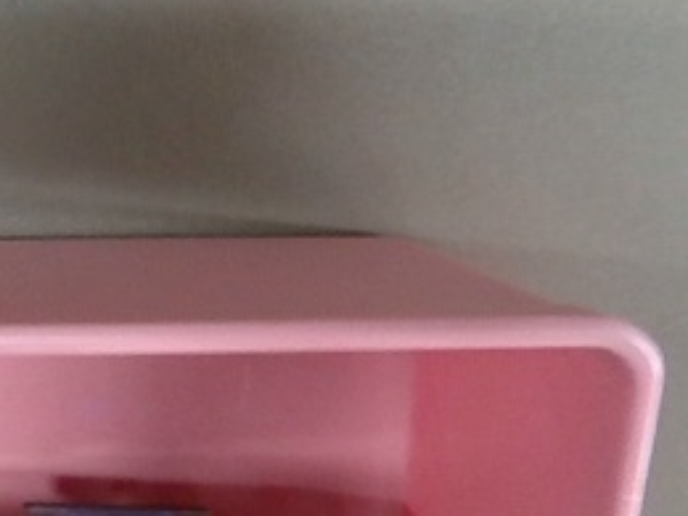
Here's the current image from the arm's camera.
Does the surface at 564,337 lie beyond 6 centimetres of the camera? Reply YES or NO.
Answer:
YES.
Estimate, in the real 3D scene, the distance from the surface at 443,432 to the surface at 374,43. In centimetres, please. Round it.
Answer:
7
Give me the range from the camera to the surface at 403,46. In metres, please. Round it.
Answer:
0.18
